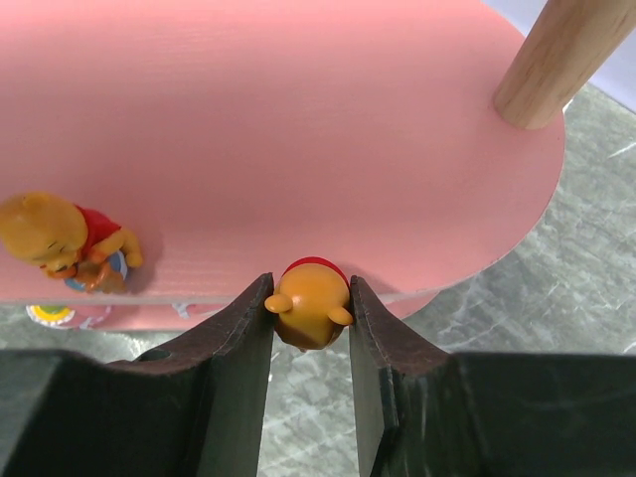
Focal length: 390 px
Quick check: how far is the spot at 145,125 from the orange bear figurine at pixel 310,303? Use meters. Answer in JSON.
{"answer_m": 0.134}
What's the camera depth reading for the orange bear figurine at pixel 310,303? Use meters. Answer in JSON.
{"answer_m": 0.111}
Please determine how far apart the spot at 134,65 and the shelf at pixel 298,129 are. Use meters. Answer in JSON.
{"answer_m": 0.095}
